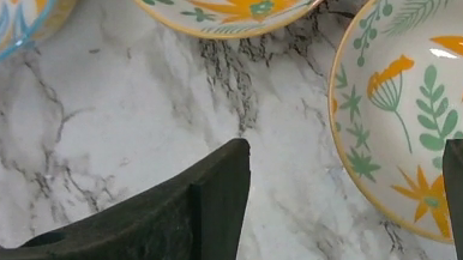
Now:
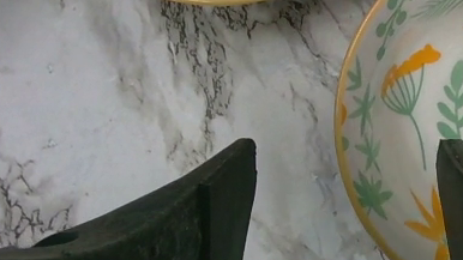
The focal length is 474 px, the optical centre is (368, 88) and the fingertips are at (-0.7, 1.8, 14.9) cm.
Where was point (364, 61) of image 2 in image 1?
[347, 67]
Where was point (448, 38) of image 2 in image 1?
[417, 49]
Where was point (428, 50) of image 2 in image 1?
[403, 60]
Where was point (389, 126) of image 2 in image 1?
[376, 119]
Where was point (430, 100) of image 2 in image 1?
[409, 98]
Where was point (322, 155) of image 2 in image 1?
[331, 151]
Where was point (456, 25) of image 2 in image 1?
[422, 38]
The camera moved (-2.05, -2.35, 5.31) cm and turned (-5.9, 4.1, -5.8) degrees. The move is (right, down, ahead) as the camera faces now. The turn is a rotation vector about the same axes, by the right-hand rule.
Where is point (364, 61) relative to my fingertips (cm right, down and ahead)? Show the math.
Match in image 1: (347, 67)
Lens distortion: small
Without the rotation = (347, 67) rotated by (5.9, -4.1, 5.8) degrees = (317, 14)
Disparity in x = 317 - 364 = -47 px
Pixels from centre = 317 - 368 = -51 px
Depth = (focal length * move right - pixels from centre * move ahead) / disparity = (474 * (-2.05) - (-51) * 5.31) / (-47) = (-971.7 - (-270.81)) / (-47) = -700.89 / (-47) = 14.9 cm
Right of the camera = (x - centre x) * depth / focal length = (364 - 368) * 14.9 / 474 = -0.1 cm
Down from the camera = (y - centre y) * depth / focal length = (61 - 88) * 14.9 / 474 = -0.8 cm
Offset = (right, down, depth) - fingertips = (-0.1, -0.8, 14.9) - (-0.7, 1.8, 14.9) = (0.6, -2.6, 0.0) cm
Between the fingers? no
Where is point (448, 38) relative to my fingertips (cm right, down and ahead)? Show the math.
Match in image 1: (417, 49)
Lens distortion: small
Without the rotation = (417, 49) rotated by (5.9, -4.1, 5.8) degrees = (390, 3)
Disparity in x = 390 - 448 = -58 px
Pixels from centre = 390 - 368 = 22 px
Depth = (focal length * move right - pixels from centre * move ahead) / disparity = (474 * (-2.05) - 22 * 5.31) / (-58) = (-971.7 - 116.82) / (-58) = -1088.52 / (-58) = 18.8 cm
Right of the camera = (x - centre x) * depth / focal length = (448 - 368) * 18.8 / 474 = 3.2 cm
Down from the camera = (y - centre y) * depth / focal length = (38 - 88) * 18.8 / 474 = -2.0 cm
Offset = (right, down, depth) - fingertips = (3.2, -2.0, 18.8) - (-0.7, 1.8, 14.9) = (3.9, -3.8, 3.9) cm
Between the fingers? no
